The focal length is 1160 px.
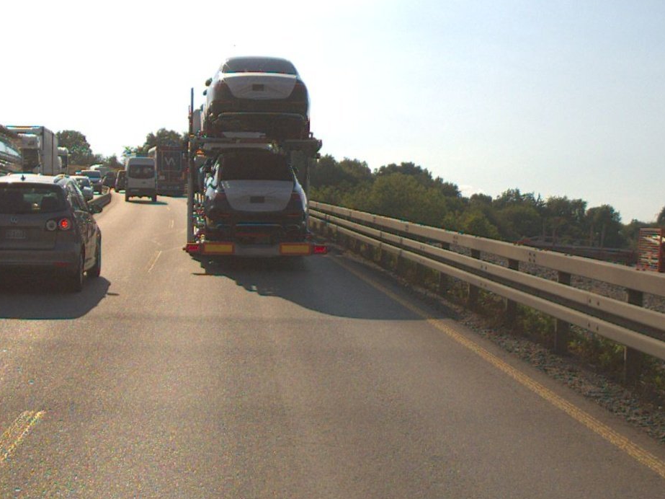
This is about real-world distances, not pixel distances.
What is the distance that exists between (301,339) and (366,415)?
376cm

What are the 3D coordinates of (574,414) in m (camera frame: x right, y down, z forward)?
(1.67, 1.08, 8.23)

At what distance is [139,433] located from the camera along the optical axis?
24.1 ft

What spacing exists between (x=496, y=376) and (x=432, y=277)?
9210mm

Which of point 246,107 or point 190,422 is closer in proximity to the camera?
point 190,422

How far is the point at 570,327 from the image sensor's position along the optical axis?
38.7ft

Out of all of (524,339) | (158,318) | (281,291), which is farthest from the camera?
(281,291)

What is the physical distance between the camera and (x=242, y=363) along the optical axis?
10.3 meters

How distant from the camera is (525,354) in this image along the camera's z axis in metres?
11.2

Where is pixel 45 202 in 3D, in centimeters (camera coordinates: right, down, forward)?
(-377, -58, 1508)

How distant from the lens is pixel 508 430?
7.60 meters

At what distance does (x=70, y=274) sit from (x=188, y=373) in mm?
6041

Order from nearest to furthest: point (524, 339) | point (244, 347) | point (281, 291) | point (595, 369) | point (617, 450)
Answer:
1. point (617, 450)
2. point (595, 369)
3. point (244, 347)
4. point (524, 339)
5. point (281, 291)

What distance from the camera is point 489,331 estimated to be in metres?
12.8

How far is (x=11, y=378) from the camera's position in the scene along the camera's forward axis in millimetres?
9182

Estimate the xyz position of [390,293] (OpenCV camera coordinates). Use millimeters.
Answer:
(836, 598, 16980)

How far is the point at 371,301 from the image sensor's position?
51.7 feet

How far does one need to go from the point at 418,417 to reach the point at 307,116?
12.7 metres

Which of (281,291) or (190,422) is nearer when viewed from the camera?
(190,422)

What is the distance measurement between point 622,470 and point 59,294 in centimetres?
1067

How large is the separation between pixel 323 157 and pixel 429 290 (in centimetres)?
499

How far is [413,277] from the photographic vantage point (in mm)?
18862

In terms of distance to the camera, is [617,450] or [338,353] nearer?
[617,450]
